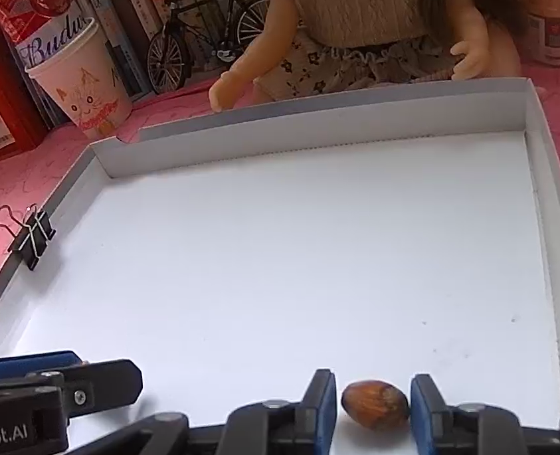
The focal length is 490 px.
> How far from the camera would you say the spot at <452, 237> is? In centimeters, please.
Its depth is about 21.4 centimeters.
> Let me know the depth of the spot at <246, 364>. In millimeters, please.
About 204 millimeters.
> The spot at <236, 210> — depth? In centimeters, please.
It's about 28.1 centimeters away.
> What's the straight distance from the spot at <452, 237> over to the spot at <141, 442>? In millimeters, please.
Just about 171 millimeters.
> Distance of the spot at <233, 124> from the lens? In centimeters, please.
Somewhere near 30.4 centimeters.
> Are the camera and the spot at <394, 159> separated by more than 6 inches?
Yes.
